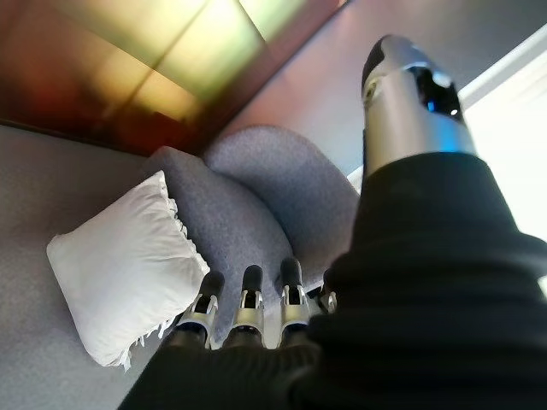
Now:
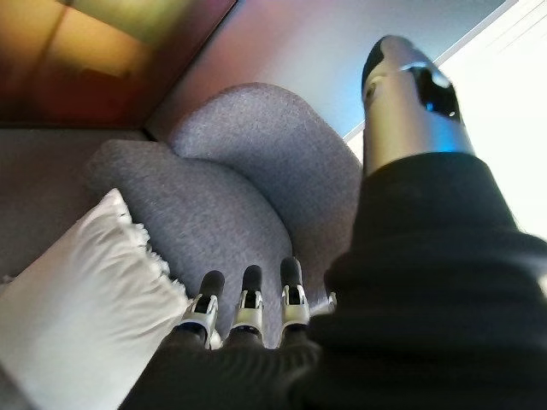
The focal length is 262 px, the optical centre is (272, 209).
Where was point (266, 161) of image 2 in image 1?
[278, 187]
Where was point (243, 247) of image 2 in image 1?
[246, 234]
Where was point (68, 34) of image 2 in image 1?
[149, 87]
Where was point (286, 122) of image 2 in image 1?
[296, 157]
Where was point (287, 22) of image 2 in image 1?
[305, 90]
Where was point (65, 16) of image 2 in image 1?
[150, 76]
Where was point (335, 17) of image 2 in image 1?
[342, 87]
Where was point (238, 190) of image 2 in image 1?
[251, 203]
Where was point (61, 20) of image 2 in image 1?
[146, 78]
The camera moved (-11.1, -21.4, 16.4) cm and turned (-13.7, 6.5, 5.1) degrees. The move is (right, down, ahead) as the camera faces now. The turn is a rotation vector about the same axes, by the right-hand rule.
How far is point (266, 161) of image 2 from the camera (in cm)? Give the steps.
Same point in image 1: (278, 187)
Lens distortion: small
Without the rotation = (278, 187) rotated by (13.7, -6.5, -5.1) degrees = (243, 122)
Shift in y = 122 - 161 = -39 px
Pixels from centre = 122 - 209 = -87 px
Depth = (focal length × move down - pixels from centre × move ahead) / shift = (262 × (-21.4) - (-87) × 16.4) / (-39) = (-5606.8 - (-1426.8)) / (-39) = -4180 / (-39) = 107.2 cm
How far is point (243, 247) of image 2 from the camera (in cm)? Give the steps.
Same point in image 1: (246, 234)
Lens distortion: small
Without the rotation = (246, 234) rotated by (13.7, -6.5, -5.1) degrees = (215, 175)
Shift in y = 175 - 247 = -72 px
Pixels from centre = 175 - 209 = -34 px
Depth = (focal length × move down - pixels from centre × move ahead) / shift = (262 × (-21.4) - (-34) × 16.4) / (-72) = (-5606.8 - (-557.6)) / (-72) = -5049.2 / (-72) = 70.1 cm
